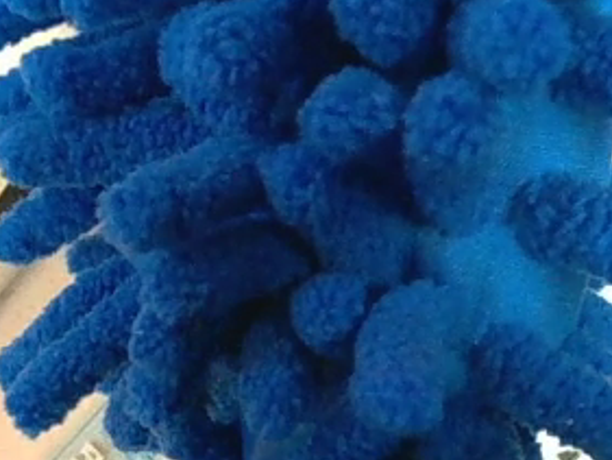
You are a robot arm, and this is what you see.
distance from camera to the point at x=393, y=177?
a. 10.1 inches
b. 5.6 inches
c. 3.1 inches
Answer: c
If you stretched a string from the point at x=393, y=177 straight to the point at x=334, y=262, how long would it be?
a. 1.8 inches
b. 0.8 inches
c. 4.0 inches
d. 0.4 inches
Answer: d
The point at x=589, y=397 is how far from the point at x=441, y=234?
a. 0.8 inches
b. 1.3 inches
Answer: a
